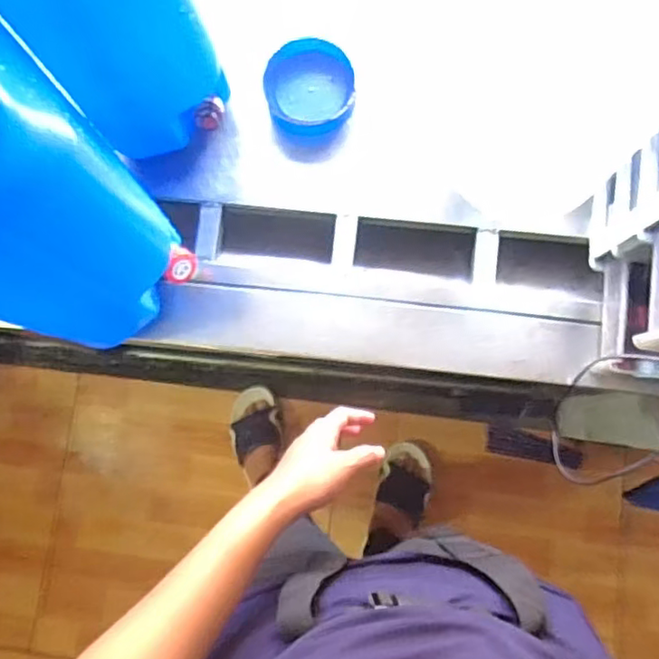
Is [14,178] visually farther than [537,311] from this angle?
No

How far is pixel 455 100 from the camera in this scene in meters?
0.74

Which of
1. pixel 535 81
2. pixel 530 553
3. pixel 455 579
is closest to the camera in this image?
pixel 455 579

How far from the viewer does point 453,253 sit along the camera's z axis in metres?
0.81

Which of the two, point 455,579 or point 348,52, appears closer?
point 455,579

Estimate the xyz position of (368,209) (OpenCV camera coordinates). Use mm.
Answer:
(49, -149, 758)

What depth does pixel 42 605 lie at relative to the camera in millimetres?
1273

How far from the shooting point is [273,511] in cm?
45.6

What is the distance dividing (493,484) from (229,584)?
3.112 ft

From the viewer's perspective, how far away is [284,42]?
0.75m

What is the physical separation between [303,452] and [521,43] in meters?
0.54

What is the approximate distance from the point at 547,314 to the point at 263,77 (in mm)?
453

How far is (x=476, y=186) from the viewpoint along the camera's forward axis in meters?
0.76

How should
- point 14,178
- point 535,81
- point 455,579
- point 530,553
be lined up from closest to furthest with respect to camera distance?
point 14,178 < point 455,579 < point 535,81 < point 530,553

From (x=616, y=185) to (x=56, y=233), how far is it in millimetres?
586

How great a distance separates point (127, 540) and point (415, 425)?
638mm

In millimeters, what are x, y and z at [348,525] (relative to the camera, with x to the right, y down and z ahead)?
(39, 415, 1295)

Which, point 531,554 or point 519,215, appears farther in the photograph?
point 531,554

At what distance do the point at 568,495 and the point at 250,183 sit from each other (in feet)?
3.01

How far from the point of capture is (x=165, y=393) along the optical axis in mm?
1322

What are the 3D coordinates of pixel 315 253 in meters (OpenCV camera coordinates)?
(-0.017, -0.094, 0.755)

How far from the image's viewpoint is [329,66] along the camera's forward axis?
766mm

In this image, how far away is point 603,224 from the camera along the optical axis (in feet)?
2.37
